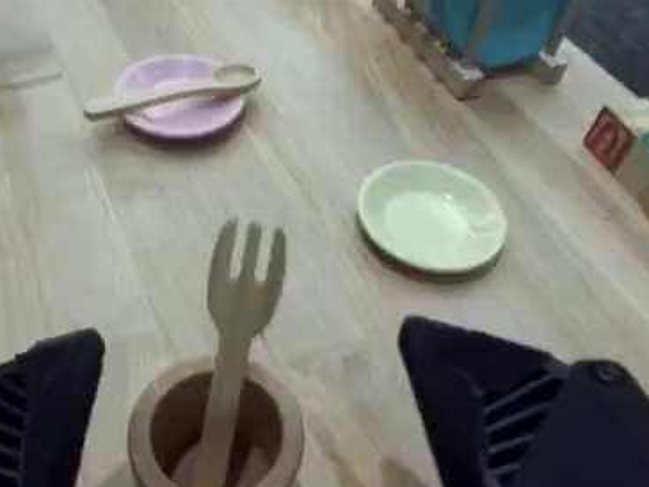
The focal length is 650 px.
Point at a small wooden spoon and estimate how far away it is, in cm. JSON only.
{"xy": [233, 80], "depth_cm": 40.1}
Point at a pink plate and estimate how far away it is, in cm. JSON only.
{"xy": [191, 118], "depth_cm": 39.1}
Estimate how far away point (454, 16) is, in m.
0.402
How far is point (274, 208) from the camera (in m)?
0.357
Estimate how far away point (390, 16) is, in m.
0.475
